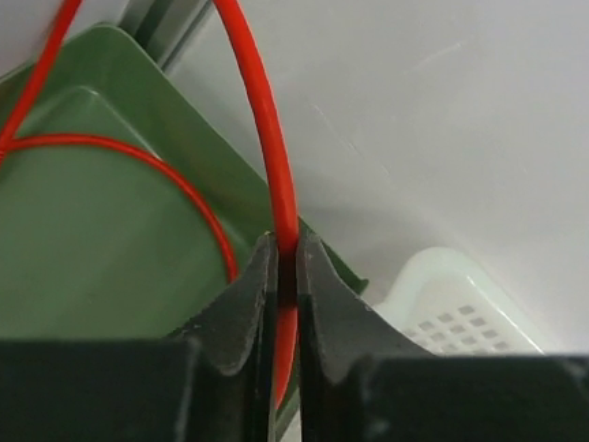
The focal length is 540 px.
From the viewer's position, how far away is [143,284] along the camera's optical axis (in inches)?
11.72

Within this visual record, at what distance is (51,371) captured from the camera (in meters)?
0.034

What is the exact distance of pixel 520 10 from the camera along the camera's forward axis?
19.7 centimetres

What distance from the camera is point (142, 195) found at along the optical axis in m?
0.312

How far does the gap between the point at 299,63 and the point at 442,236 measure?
4.81 inches

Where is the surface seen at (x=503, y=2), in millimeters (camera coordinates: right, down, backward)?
(80, -84, -198)

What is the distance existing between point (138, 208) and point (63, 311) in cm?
7.0

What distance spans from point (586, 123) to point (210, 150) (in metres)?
0.191

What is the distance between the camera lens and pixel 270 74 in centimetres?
28.4

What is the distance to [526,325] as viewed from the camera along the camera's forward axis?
0.295 meters

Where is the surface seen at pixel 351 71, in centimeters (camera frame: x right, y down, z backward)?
(2.8, -7.3, -25.6)

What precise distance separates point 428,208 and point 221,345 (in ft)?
0.750

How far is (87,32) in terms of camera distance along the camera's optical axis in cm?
25.4

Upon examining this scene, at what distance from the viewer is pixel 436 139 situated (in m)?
0.256

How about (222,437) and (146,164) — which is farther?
(146,164)

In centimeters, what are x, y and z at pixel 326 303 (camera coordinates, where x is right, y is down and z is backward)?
(0.6, 1.4, -9.6)

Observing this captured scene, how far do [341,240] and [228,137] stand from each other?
9.7cm

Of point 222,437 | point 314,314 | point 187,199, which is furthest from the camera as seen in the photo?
point 187,199

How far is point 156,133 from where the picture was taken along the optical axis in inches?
12.41

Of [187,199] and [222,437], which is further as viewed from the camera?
[187,199]

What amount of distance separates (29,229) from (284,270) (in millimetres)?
206

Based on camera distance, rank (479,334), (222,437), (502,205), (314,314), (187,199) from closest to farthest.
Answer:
(222,437), (314,314), (502,205), (479,334), (187,199)

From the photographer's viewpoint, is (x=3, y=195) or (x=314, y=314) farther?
(x=3, y=195)
